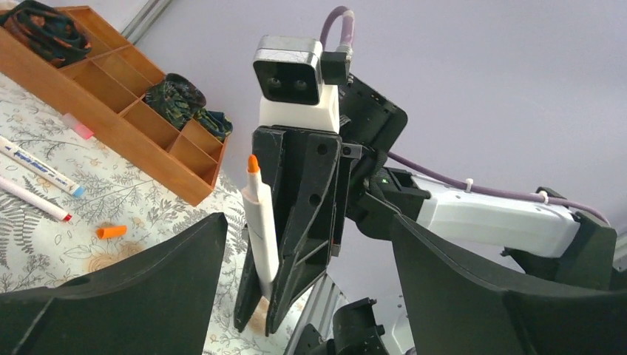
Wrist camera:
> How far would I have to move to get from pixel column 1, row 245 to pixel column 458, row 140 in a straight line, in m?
0.72
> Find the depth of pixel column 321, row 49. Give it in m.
0.20
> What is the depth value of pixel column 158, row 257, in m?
0.09
